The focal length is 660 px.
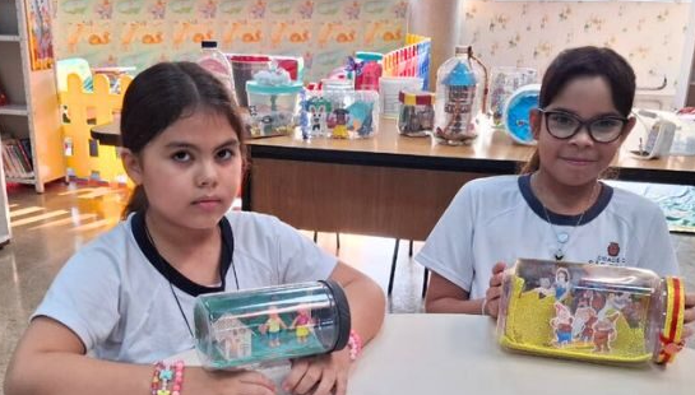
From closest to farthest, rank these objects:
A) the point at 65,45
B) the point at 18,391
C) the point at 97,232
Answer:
the point at 18,391
the point at 97,232
the point at 65,45

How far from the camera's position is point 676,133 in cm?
234

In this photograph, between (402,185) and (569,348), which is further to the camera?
(402,185)

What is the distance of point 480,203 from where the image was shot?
145 cm

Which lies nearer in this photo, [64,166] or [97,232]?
[97,232]

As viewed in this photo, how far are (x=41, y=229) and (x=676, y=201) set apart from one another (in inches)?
164

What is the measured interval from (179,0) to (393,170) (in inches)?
204

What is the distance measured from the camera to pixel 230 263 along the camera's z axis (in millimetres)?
1195

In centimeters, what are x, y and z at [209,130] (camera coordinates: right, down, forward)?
(-22, -11, 109)

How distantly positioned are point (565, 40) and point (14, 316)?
21.0 ft

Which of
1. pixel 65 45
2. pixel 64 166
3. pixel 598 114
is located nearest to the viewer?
pixel 598 114

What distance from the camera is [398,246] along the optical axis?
3441mm

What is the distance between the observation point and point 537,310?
102 centimetres

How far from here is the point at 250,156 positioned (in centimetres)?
238

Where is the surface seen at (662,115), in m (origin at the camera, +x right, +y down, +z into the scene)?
(1.22, -0.32, 2.52)

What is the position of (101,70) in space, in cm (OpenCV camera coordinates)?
(-208, -107, 570)

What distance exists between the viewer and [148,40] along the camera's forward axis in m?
6.97

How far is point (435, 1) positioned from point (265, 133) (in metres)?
4.71

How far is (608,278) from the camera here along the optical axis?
1006 millimetres

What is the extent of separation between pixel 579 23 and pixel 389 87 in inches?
206

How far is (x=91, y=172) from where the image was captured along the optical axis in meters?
4.76

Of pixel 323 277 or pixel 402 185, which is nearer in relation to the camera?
pixel 323 277

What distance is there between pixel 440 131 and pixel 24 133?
3287mm
